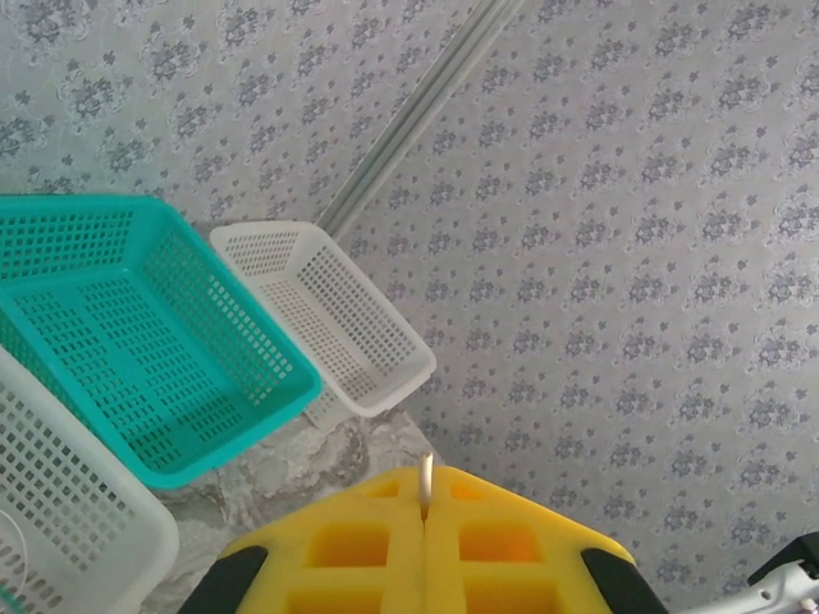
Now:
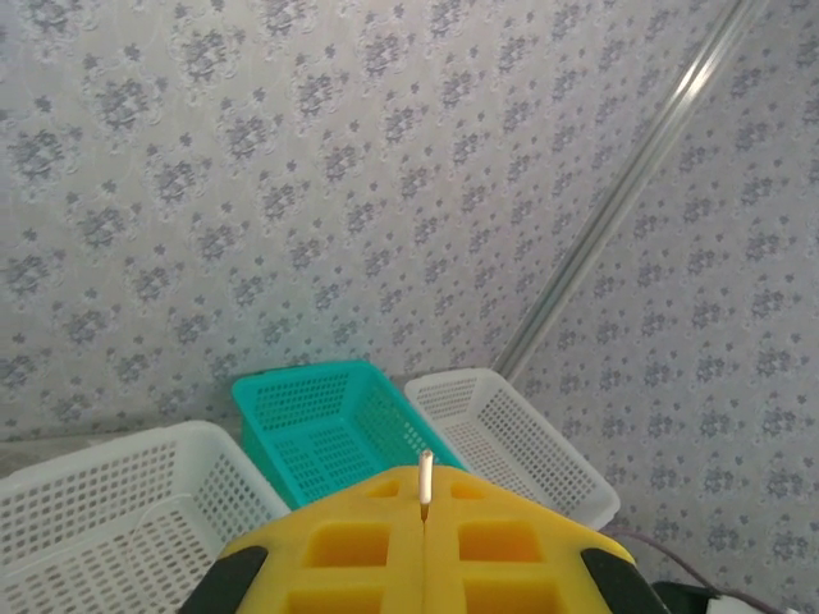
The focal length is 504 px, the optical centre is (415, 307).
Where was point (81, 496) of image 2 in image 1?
out of view
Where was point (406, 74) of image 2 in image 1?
out of view
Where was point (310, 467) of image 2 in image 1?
[78, 326]
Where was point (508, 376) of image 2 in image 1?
[334, 234]
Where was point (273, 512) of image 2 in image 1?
[8, 382]
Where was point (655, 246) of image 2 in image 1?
[502, 103]
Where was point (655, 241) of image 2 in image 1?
[502, 97]
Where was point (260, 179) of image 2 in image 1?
out of view
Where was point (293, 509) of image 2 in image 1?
[45, 377]
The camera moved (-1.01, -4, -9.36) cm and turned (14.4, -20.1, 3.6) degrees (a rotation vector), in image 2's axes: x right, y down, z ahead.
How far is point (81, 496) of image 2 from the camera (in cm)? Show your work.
Same point in image 1: out of view, so can't triangulate
Depth by eye ≈ 50.8 cm
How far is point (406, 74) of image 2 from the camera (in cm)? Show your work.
Same point in image 1: out of view, so can't triangulate
Depth by eye ≈ 58.0 cm
